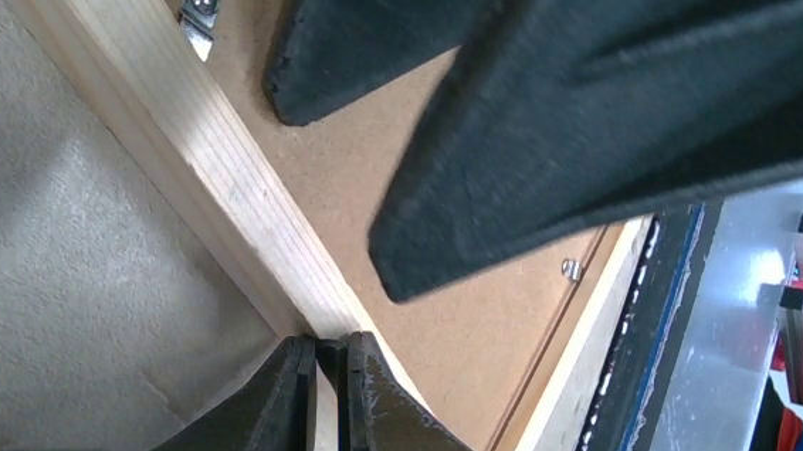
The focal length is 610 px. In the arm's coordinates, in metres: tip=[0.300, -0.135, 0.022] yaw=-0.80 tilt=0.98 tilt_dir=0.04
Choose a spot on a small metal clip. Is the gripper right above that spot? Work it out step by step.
Small metal clip: at (199, 14)
Going straight down, the gripper lands at: (289, 332)
Gap right in the image ≈ -0.029 m
Gap up in the image ≈ 0.074 m
Image right, in the arm's axes = (cos(yaw), sin(yaw)) = (cos(-0.80), sin(-0.80)) = (0.697, -0.717)
Image up, in the arm's axes = (-sin(yaw), cos(yaw)) = (0.717, 0.697)
Move = gap right · image right + gap up · image up = -0.029 · (0.697, -0.717) + 0.074 · (0.717, 0.697) = (0.033, 0.072) m
New position = tip + move = (0.300, -0.135) + (0.033, 0.072) = (0.333, -0.063) m
Distance to move = √(0.033² + 0.072²) = 0.079 m
Lined up (within 0.02 m)? 0.079 ≥ 0.02, so no
